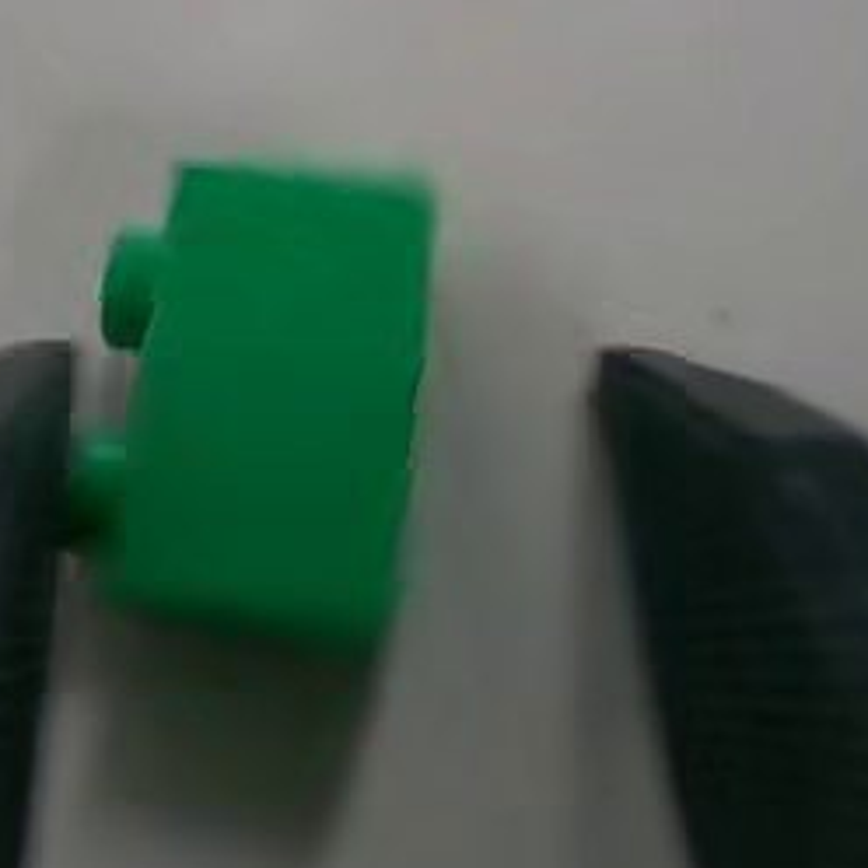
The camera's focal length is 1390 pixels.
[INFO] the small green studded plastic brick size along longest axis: 3.4 cm.
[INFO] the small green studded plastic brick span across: 2.0 cm.
